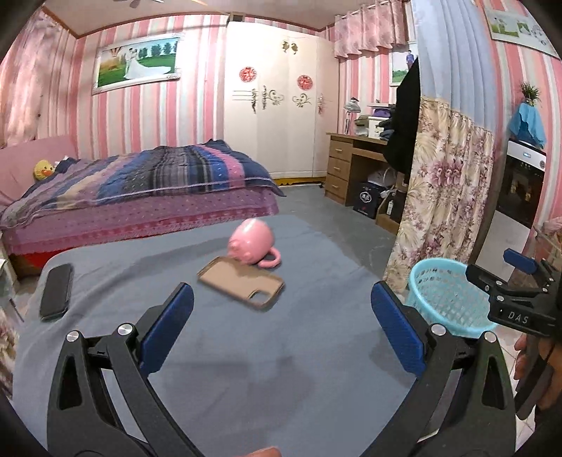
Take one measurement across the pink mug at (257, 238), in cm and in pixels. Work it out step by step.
Actual size ≈ 8.4 cm
Endpoints: (252, 264), (261, 220)
Size in pixels = √((261 - 252)² + (264 - 220)²) = 45 px
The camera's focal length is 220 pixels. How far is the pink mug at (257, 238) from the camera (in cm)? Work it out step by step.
Depth = focal length × actual size / size in pixels = 220 × 8.4 / 45 = 41.1 cm
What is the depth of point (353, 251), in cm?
142.9
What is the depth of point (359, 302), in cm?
32.5
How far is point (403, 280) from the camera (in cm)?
89.8
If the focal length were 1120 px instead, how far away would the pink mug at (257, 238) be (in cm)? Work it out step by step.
Depth = focal length × actual size / size in pixels = 1120 × 8.4 / 45 = 209.1 cm
